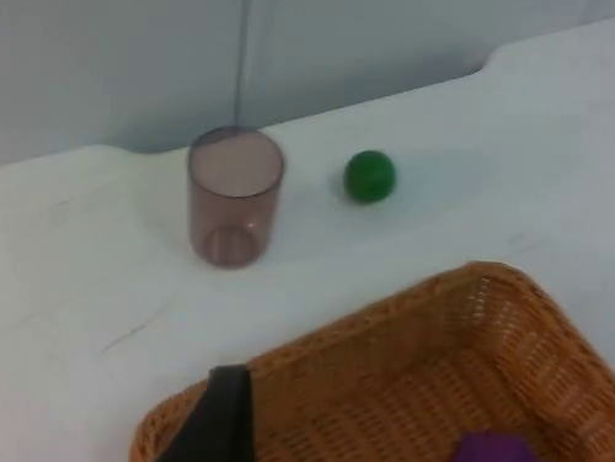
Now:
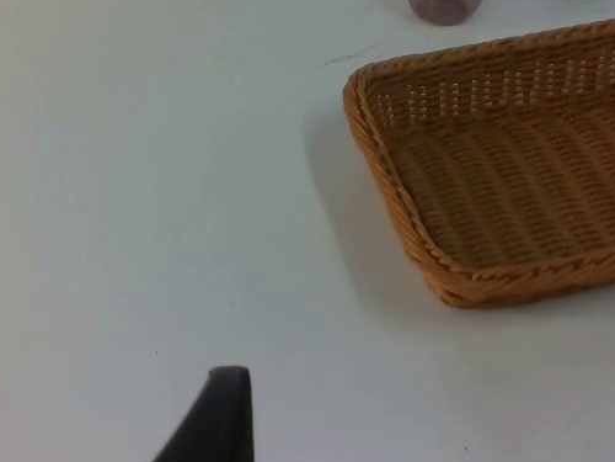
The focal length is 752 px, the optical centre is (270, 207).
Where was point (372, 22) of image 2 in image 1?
[155, 274]
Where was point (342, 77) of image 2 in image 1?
[129, 364]
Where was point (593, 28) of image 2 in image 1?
[391, 307]
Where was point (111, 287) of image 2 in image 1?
out of view
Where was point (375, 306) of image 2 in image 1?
out of view
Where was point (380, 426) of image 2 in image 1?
out of view
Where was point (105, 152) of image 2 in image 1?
out of view
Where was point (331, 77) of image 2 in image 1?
[116, 366]
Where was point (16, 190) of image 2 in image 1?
out of view
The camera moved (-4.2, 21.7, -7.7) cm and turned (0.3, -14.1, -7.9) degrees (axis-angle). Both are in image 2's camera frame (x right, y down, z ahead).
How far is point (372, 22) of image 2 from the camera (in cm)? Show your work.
Same point in image 1: (155, 274)
Lens distortion: small
Without the rotation = (155, 274) rotated by (-0.3, 14.1, 7.9) degrees = (332, 274)
Disparity in y = 274 − 22 = 252 px
Pixels from centre = 274 − 207 = 67 px
Depth = (focal length × move down − pixels from centre × move ahead) / disparity = (752 × 21.7 − 67 × (-7.7)) / 252 = (16318.4 − (-515.9)) / 252 = 16834.3 / 252 = 66.8 cm
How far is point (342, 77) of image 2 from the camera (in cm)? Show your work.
Same point in image 1: (129, 364)
Lens distortion: small
Without the rotation = (129, 364) rotated by (-0.3, 14.1, 7.9) degrees = (295, 357)
Disparity in y = 357 − 77 = 280 px
Pixels from centre = 357 − 207 = 150 px
Depth = (focal length × move down − pixels from centre × move ahead) / disparity = (752 × 21.7 − 150 × (-7.7)) / 280 = (16318.4 − (-1155)) / 280 = 17473.4 / 280 = 62.4 cm
